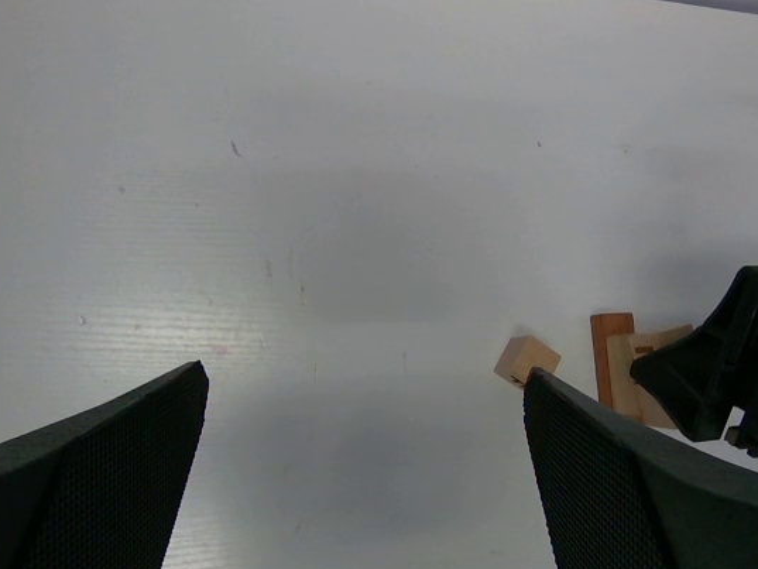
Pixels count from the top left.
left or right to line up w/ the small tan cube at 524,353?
Looks like right.
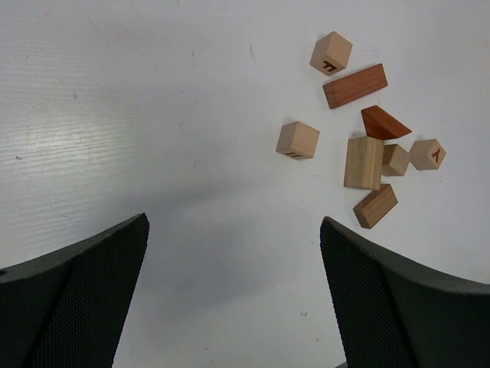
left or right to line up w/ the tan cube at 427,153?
Looks like right.
